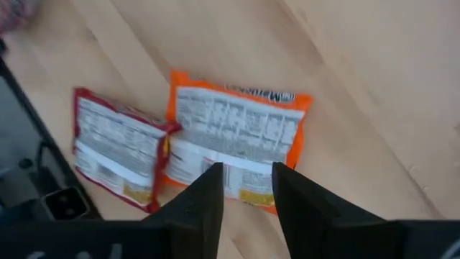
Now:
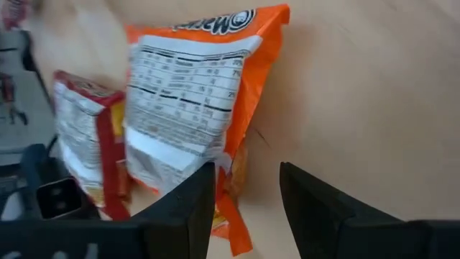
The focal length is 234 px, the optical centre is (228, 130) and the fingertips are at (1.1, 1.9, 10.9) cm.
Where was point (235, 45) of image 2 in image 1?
[289, 112]
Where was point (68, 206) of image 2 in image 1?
[76, 212]
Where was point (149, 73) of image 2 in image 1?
[227, 118]
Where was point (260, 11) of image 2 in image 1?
[298, 96]
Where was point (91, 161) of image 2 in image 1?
[148, 172]
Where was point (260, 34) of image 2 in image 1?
[304, 110]
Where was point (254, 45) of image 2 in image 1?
[302, 116]
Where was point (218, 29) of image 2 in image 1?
[273, 99]
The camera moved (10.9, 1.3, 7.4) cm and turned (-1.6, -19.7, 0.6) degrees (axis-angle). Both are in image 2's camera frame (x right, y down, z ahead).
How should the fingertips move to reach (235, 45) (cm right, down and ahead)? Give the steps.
In image 1: (289, 112)
Lens distortion: small
With the camera's turn undone = (289, 112) rotated by (1.6, 19.7, -0.6) degrees = (388, 100)
Shift in x = 388 - 235 = 153 px
Pixels from centre = 388 - 228 = 160 px
Depth = (focal length * move right - pixels from centre * move ahead) / shift = (234 * 10.9 - 160 * 7.4) / 153 = (2550.6 - 1184) / 153 = 1366.6 / 153 = 8.9 cm
Right of the camera = (x - centre x) * depth / focal length = (235 - 228) * 8.9 / 234 = 0.3 cm
Down from the camera = (y - centre y) * depth / focal length = (45 - 130) * 8.9 / 234 = -3.2 cm
Offset = (right, down, depth) - fingertips = (0.3, -3.2, 8.9) - (1.1, 1.9, 10.9) = (-0.8, -5.1, -2.0) cm
Between the fingers? no
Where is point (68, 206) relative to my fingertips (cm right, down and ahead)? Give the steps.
In image 1: (76, 212)
Lens distortion: small
With the camera's turn undone = (76, 212) rotated by (1.6, 19.7, -0.6) degrees = (174, 195)
Shift in x = 174 - 68 = 106 px
Pixels from centre = 174 - 228 = -54 px
Depth = (focal length * move right - pixels from centre * move ahead) / shift = (234 * 10.9 - (-54) * 7.4) / 106 = (2550.6 - (-399.6)) / 106 = 2950.2 / 106 = 27.8 cm
Right of the camera ≈ -19.2 cm
Down from the camera ≈ 9.1 cm
Offset = (right, down, depth) - fingertips = (-19.2, 9.1, 27.8) - (1.1, 1.9, 10.9) = (-20.3, 7.2, 16.9) cm
Between the fingers? no
